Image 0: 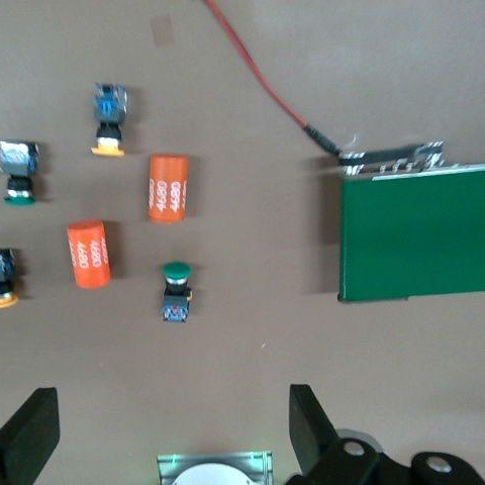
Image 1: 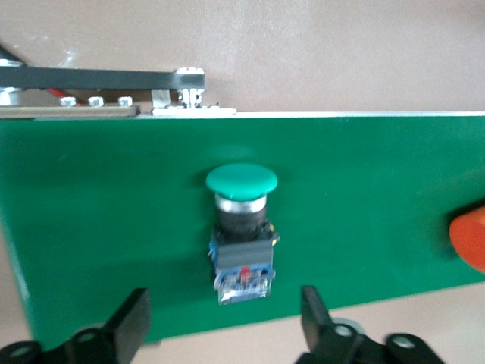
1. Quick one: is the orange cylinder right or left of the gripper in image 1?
Right
